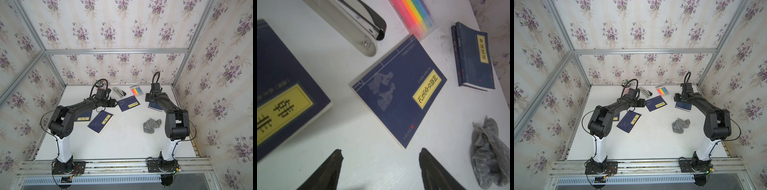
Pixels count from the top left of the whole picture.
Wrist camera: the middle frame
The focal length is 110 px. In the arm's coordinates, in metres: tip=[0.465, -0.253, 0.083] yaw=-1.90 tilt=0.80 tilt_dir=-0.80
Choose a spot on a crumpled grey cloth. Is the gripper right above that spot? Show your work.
Crumpled grey cloth: pixel (489, 154)
Where the gripper would land: (360, 139)
Gap right in the picture ≈ 0.304 m
Gap up in the picture ≈ -0.047 m
Picture right, in the arm's axes = (cos(yaw), sin(yaw)) = (cos(-1.90), sin(-1.90)) = (-0.323, -0.946)
Picture up, in the arm's axes = (-sin(yaw), cos(yaw)) = (0.946, -0.323)
Move = gap right · picture right + gap up · picture up = 0.304 · (-0.323, -0.946) + (-0.047) · (0.946, -0.323) = (-0.143, -0.272) m
Target = tip + move = (0.465, -0.253) + (-0.143, -0.272) = (0.322, -0.525) m
Distance to move = √((-0.143)² + (-0.272)²) = 0.307 m
Lined up (within 0.02 m)? 0.307 ≥ 0.02, so no
